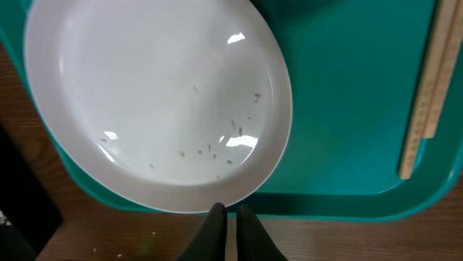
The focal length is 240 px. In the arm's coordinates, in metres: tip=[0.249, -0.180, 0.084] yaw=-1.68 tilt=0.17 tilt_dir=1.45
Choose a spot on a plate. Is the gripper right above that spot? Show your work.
Plate: pixel (158, 78)
Where the gripper would land: (250, 127)
Offset right in the picture: about -0.068 m
Offset up in the picture: about 0.032 m
Picture right, in the arm's axes = (cos(yaw), sin(yaw)) = (cos(-1.68), sin(-1.68)) = (-0.109, -0.994)
Picture up, in the arm's axes = (-sin(yaw), cos(yaw)) = (0.994, -0.109)
Move = offset right * picture right + offset up * picture up = -0.068 * (-0.109, -0.994) + 0.032 * (0.994, -0.109) = (0.039, 0.064) m
New position = tip + move = (0.249, -0.180) + (0.039, 0.064) = (0.288, -0.116) m
Distance to move = sqrt(0.039^2 + 0.064^2) = 0.075 m
Lined up (within 0.02 m)? 0.075 >= 0.02, so no
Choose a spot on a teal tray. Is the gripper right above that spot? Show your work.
Teal tray: pixel (352, 40)
Where the gripper would land: (250, 127)
Offset right in the picture: about 0.058 m
Offset up in the picture: about 0.060 m
Picture right, in the arm's axes = (cos(yaw), sin(yaw)) = (cos(-1.68), sin(-1.68)) = (-0.109, -0.994)
Picture up, in the arm's axes = (-sin(yaw), cos(yaw)) = (0.994, -0.109)
Move = offset right * picture right + offset up * picture up = 0.058 * (-0.109, -0.994) + 0.060 * (0.994, -0.109) = (0.053, -0.064) m
New position = tip + move = (0.249, -0.180) + (0.053, -0.064) = (0.302, -0.244) m
Distance to move = sqrt(0.053^2 + (-0.064)^2) = 0.083 m
Lined up (within 0.02 m)? 0.083 >= 0.02, so no
